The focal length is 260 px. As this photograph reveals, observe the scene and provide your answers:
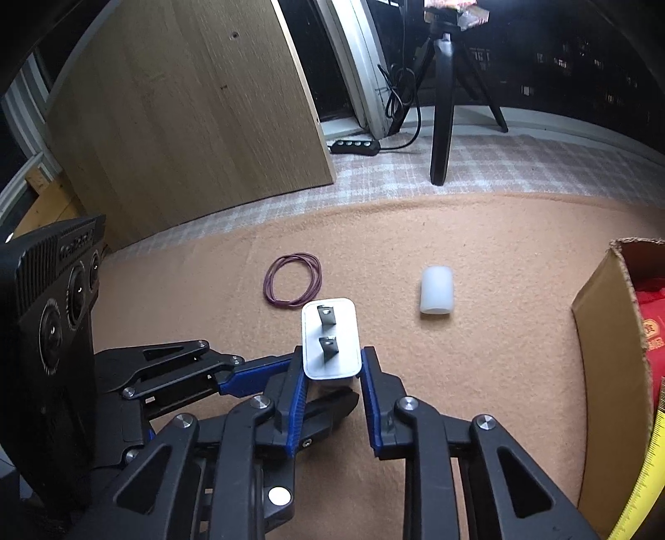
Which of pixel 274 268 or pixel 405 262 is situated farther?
pixel 274 268

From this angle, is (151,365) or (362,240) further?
(362,240)

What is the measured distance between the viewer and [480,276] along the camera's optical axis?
0.527ft

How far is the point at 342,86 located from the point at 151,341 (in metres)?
0.420

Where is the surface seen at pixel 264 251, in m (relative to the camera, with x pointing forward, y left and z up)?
(0.242, 0.067, 0.036)

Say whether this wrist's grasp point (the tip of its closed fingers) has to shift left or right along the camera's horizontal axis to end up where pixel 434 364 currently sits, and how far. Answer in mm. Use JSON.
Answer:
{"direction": "right", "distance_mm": 59}

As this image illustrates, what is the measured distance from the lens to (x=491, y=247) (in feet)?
0.558

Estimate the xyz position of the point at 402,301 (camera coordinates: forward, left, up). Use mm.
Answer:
(170, -47, -9)

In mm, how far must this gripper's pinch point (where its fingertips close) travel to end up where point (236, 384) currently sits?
54

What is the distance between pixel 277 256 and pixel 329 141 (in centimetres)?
22.6

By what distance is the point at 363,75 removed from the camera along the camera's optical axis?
9.15 inches

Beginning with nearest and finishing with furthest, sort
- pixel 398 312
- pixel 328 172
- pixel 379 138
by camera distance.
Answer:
1. pixel 398 312
2. pixel 328 172
3. pixel 379 138

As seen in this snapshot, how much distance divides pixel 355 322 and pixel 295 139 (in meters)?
0.225

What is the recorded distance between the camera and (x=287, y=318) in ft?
0.625

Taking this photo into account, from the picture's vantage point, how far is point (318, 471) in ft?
0.406

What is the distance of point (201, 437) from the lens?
64 mm

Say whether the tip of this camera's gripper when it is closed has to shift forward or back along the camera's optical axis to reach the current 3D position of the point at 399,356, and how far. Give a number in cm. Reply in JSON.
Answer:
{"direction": "forward", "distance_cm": 2.1}

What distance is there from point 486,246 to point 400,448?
16.5 cm

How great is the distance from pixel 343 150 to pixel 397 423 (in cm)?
32.8

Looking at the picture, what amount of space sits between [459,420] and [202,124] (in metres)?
0.354

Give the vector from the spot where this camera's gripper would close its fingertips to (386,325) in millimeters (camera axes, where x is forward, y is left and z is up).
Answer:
(35, -33, 12)

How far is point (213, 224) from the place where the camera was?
0.314 m

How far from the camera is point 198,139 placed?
247mm

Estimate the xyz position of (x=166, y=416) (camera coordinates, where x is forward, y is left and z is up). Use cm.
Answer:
(17.0, 14.7, -11.3)

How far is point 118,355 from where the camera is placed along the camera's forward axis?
102 millimetres

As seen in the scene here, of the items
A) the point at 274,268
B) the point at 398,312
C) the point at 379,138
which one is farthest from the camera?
the point at 379,138

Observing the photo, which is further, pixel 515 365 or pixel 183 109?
pixel 183 109
